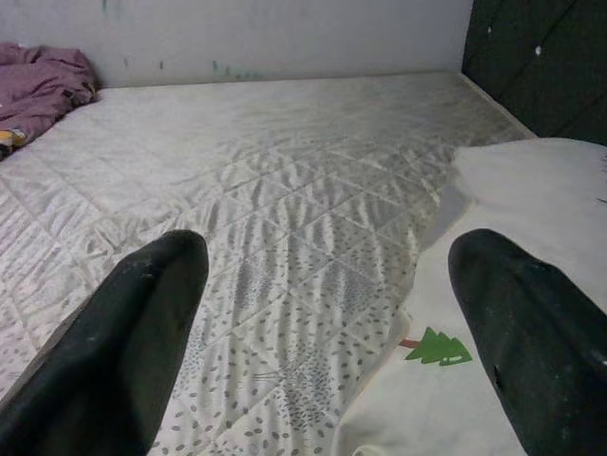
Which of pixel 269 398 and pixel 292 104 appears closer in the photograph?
pixel 269 398

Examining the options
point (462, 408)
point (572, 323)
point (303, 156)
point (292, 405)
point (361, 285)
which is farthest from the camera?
point (303, 156)

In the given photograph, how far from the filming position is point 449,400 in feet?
0.924

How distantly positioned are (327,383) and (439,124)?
2.431 ft

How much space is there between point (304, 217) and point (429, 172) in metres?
0.288

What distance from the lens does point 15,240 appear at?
2.219 ft

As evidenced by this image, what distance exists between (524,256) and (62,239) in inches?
29.50

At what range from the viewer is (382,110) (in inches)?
41.03

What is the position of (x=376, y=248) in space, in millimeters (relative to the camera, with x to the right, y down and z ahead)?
(112, 31, 612)

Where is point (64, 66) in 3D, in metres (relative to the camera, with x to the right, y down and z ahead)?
(-0.753, -0.507, 1.210)

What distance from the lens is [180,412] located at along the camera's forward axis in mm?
416

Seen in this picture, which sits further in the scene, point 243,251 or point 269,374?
point 243,251

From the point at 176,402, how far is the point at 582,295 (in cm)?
44.2

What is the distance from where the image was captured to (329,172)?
31.43 inches

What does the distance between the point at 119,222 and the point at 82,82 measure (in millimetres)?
765

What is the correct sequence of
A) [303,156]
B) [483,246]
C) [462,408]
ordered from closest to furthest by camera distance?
[483,246]
[462,408]
[303,156]

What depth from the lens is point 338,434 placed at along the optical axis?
314 millimetres

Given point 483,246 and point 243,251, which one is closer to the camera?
point 483,246

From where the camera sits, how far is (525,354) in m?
0.070

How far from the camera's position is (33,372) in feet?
0.185

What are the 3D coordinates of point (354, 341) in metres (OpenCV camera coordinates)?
(0.060, 0.138, 0.476)

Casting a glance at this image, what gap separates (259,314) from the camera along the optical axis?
20.29 inches

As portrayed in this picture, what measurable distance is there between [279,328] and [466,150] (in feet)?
1.373
